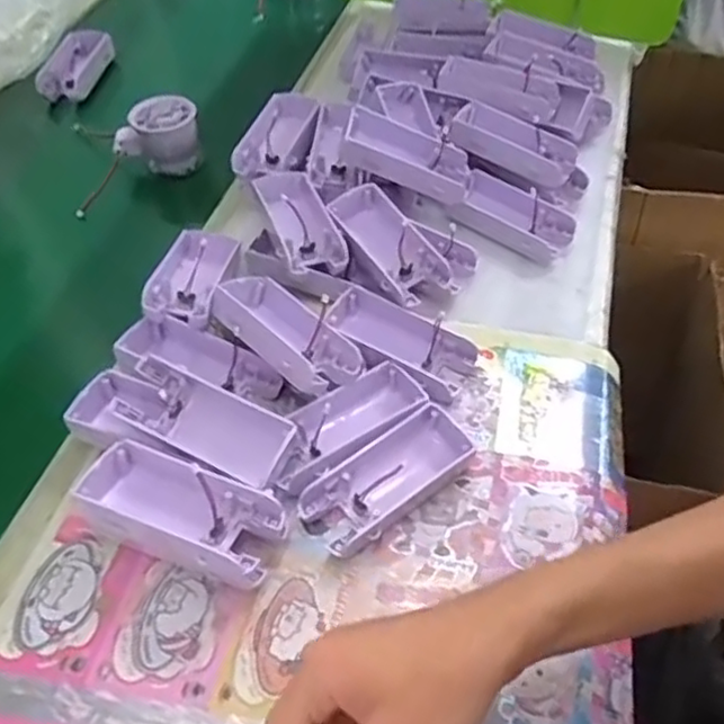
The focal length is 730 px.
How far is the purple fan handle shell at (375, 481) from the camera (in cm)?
45.5
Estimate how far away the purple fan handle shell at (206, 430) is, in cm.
45.4
